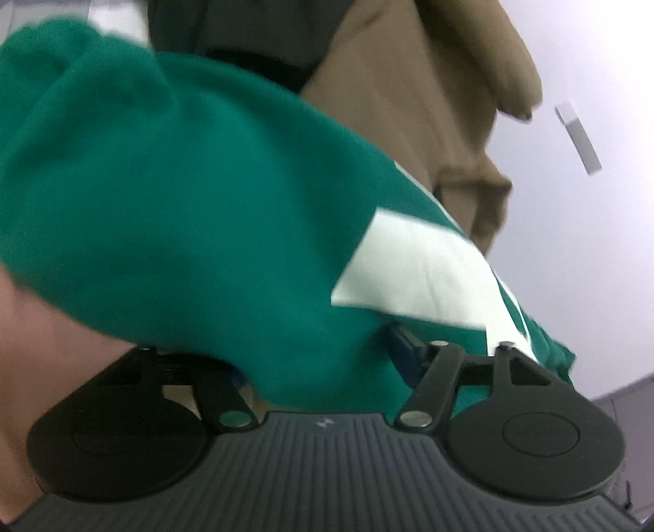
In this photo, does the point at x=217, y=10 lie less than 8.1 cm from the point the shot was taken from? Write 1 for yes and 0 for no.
0
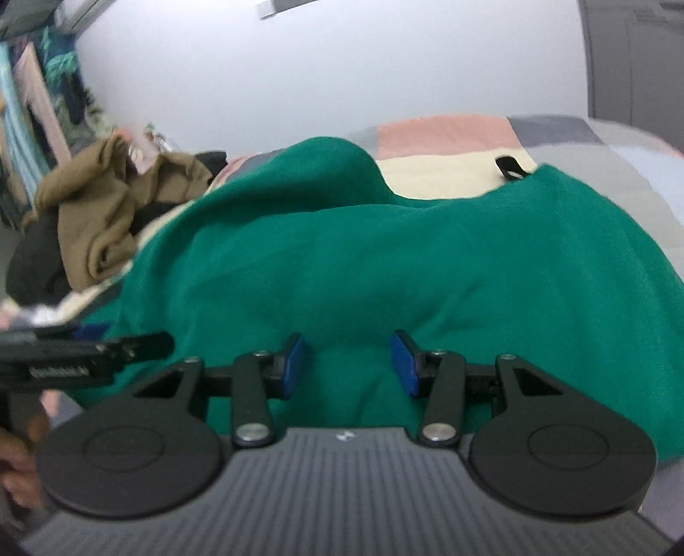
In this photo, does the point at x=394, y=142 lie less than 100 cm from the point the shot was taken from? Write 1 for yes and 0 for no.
1
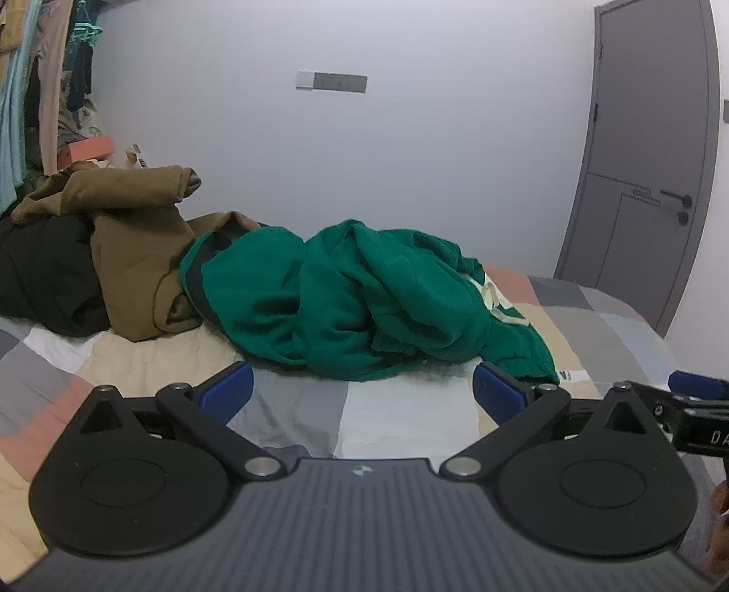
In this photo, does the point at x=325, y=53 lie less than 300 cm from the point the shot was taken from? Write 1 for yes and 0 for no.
1
